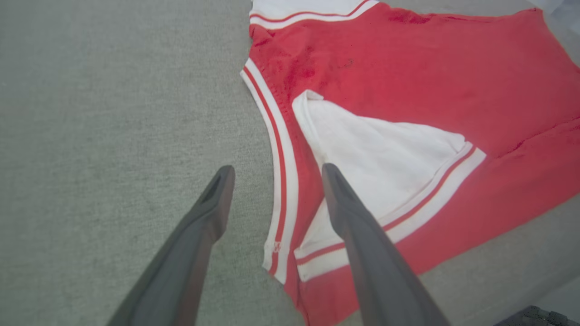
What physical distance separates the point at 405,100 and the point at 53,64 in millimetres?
321

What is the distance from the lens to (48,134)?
15.4 centimetres

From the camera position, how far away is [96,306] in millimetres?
114

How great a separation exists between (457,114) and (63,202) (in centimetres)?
31.6

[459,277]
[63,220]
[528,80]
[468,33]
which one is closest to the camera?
[63,220]

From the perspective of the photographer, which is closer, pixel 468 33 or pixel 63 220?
pixel 63 220

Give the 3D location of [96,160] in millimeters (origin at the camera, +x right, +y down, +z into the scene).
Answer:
(-132, 4, 148)

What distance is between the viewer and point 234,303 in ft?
0.409

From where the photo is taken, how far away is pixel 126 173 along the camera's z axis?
14.6 centimetres

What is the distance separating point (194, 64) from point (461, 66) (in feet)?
0.922

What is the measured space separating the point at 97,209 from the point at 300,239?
12.9 cm

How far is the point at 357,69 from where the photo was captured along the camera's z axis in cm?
21.5

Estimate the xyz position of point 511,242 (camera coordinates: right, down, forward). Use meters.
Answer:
(0.175, 0.069, 0.167)

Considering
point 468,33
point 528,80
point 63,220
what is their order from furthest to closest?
1. point 468,33
2. point 528,80
3. point 63,220

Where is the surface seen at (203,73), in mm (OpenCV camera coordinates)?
(-76, -73, 195)

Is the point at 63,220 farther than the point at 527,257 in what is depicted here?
No

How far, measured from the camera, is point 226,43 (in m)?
0.218

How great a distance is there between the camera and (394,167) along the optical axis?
0.162 meters

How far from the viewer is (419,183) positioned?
0.529 feet

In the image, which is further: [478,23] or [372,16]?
[478,23]

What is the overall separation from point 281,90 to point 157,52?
125 mm

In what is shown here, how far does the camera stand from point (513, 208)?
16.8 cm

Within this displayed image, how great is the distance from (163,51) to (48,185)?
0.463 ft
